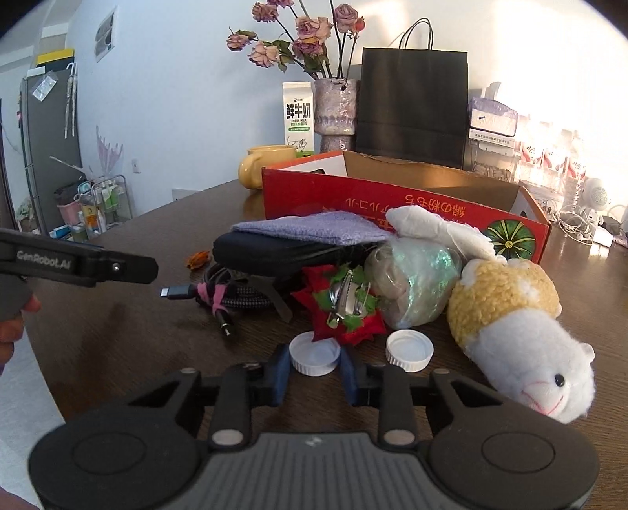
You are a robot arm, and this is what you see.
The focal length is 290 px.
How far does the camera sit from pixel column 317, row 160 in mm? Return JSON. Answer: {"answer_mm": 434}
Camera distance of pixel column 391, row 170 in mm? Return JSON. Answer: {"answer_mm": 471}
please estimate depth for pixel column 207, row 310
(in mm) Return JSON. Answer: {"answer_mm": 215}
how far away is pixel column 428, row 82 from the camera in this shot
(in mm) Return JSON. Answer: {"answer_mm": 487}
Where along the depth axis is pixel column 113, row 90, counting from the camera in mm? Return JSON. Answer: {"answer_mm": 1188}
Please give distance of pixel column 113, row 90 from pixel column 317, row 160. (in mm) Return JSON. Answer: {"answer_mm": 1787}
